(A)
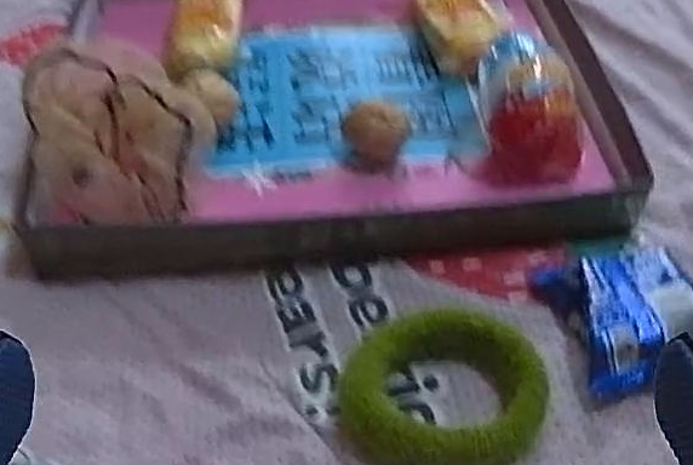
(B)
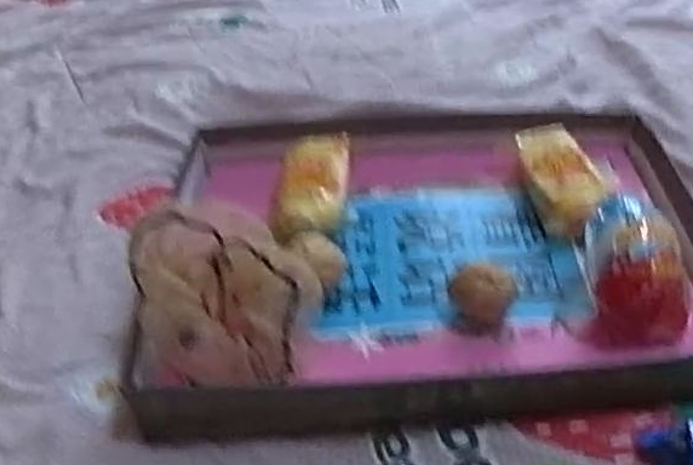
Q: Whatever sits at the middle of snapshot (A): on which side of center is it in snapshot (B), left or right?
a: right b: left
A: a
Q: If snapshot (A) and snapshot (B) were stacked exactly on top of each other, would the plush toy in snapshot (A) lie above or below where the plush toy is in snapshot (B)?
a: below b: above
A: b
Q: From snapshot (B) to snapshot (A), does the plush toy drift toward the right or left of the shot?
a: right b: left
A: b
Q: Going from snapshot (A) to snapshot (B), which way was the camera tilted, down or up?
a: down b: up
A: b
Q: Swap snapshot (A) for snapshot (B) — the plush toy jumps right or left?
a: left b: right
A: b
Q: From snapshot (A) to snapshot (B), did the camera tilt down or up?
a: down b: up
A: b
